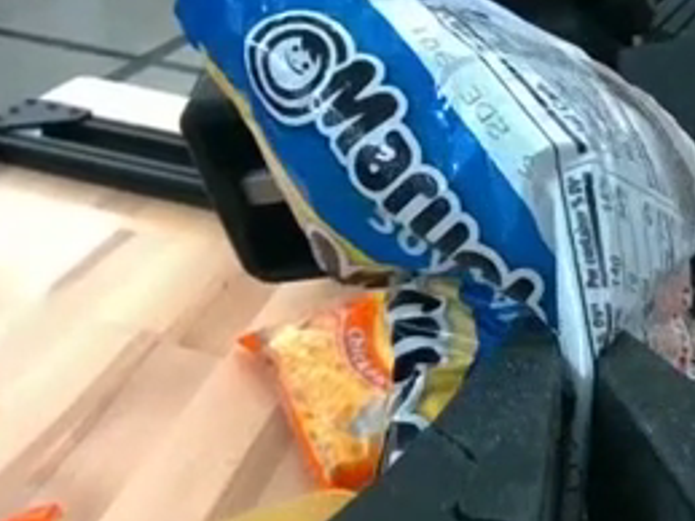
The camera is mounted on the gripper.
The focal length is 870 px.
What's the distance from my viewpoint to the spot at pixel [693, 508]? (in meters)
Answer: Approx. 0.060 meters.
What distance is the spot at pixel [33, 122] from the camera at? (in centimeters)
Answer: Approx. 74.2 centimeters.
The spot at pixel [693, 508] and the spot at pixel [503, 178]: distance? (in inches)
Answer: Approx. 1.8 inches.
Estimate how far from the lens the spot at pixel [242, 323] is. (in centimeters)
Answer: Approx. 55.8 centimeters.
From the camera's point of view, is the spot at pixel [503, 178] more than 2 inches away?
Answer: Yes.
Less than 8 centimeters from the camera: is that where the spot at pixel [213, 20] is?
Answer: No.
